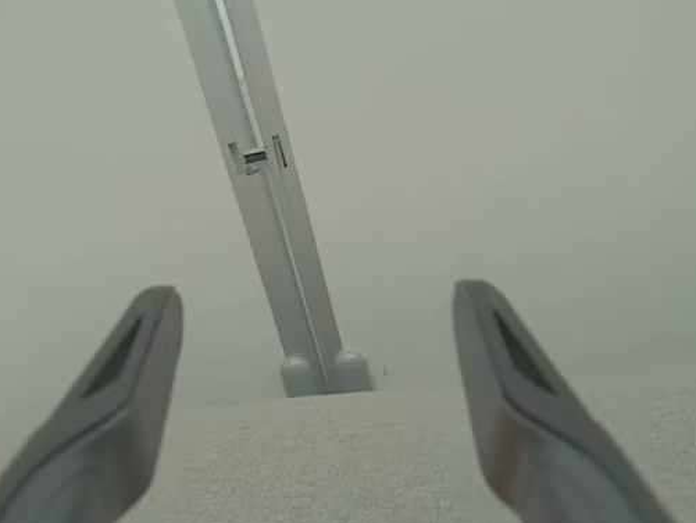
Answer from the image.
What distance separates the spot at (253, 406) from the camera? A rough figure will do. 51 cm from the camera.
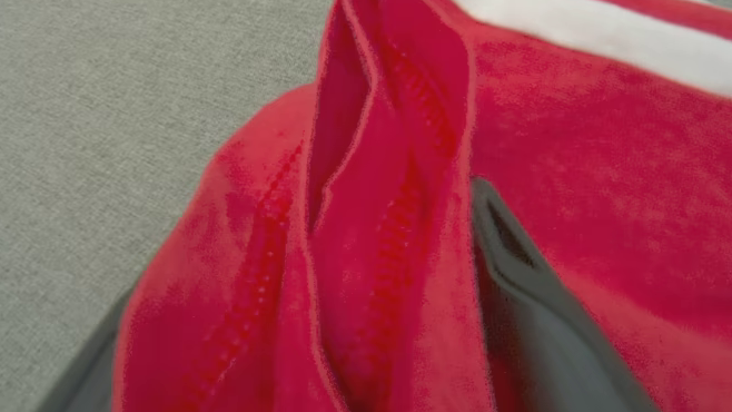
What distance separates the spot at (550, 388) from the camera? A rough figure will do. 7 cm from the camera.
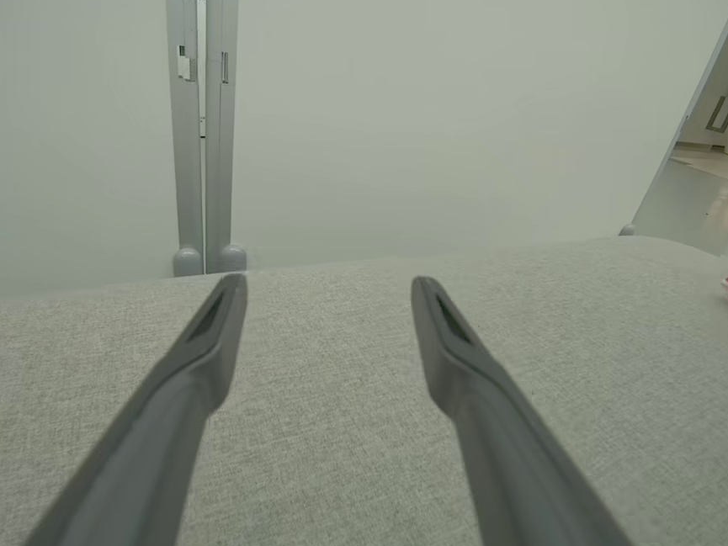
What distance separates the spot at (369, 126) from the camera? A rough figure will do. 61 cm from the camera.
